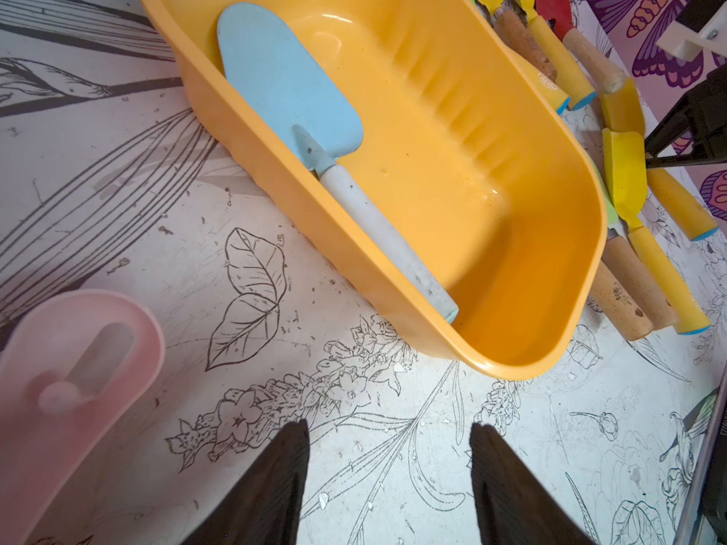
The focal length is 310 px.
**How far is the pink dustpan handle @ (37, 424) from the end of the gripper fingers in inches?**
About 4.2 in

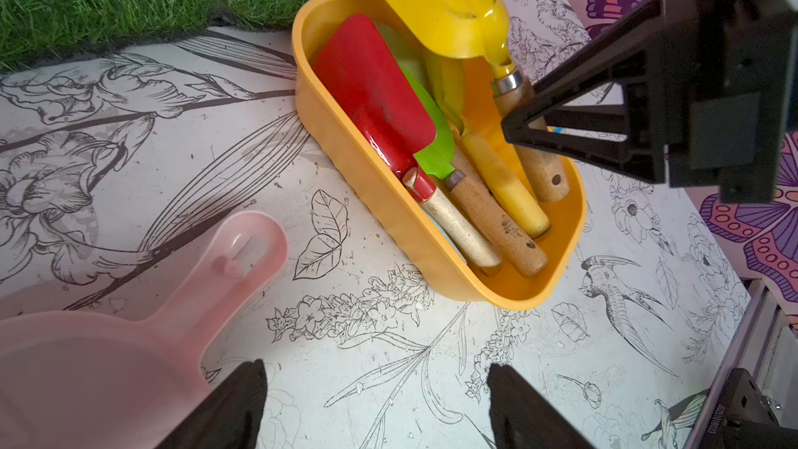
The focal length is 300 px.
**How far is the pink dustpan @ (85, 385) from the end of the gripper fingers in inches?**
About 5.6 in

